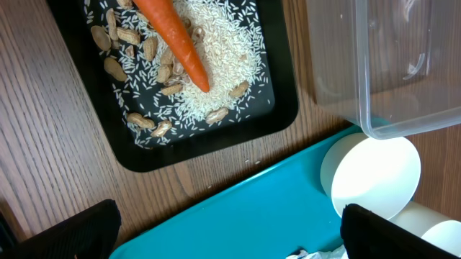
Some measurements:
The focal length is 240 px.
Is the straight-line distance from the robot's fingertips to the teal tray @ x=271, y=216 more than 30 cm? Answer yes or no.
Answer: No
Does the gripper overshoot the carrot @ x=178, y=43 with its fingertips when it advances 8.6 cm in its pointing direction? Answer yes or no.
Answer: No
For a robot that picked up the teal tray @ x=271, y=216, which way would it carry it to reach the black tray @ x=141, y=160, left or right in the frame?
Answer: Left
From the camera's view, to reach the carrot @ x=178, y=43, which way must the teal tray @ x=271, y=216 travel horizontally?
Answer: Left
